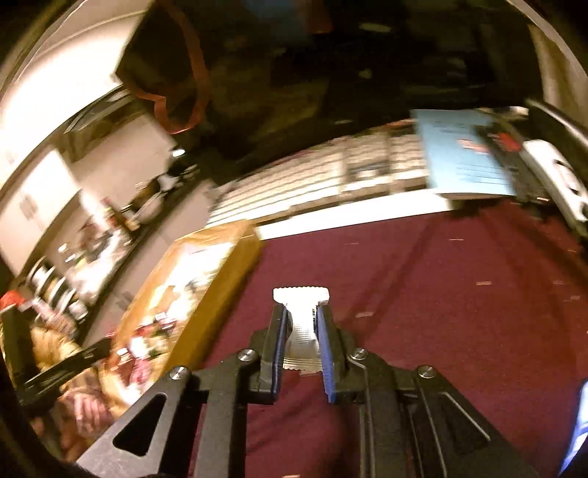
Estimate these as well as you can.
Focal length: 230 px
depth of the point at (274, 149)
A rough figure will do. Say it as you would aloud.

Thirty-eight centimetres

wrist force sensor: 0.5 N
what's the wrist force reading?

0.5 N

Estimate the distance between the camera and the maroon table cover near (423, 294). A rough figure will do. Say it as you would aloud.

Fifteen centimetres

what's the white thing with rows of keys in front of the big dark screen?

It's a computer keyboard.

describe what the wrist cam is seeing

A dark two-fingered gripper is at a small pale packet over a maroon-covered desk, with an open box of assorted items on the left and a keyboard, a dark screen and a blue booklet towards the back.

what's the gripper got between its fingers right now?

a small white packet

